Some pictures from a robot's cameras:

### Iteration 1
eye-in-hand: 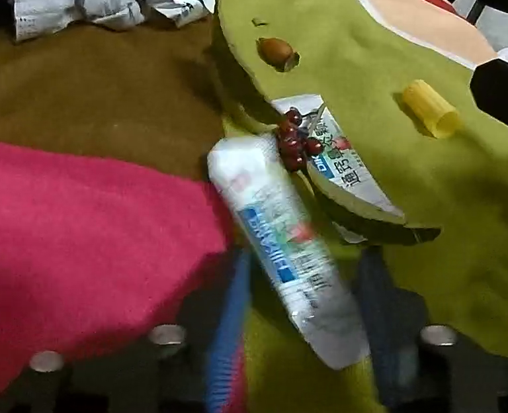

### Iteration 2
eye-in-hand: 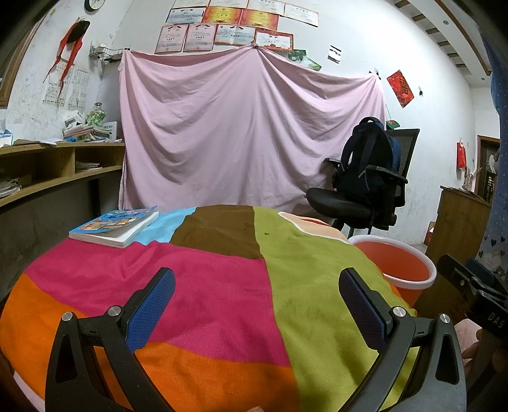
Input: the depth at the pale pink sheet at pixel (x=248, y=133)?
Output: Roughly 110.3 cm
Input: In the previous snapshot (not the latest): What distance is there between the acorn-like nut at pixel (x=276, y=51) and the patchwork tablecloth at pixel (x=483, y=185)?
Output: Roughly 11.7 cm
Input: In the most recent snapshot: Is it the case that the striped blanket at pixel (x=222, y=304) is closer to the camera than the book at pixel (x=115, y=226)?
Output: Yes
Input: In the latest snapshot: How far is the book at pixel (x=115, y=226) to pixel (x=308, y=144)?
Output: Roughly 116.8 cm
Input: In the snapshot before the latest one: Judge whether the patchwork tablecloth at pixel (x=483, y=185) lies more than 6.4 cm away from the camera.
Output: Yes
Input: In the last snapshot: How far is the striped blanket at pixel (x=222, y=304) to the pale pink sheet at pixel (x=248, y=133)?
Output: Roughly 109.2 cm
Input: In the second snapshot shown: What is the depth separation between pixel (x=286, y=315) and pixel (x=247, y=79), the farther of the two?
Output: Roughly 83.4 cm
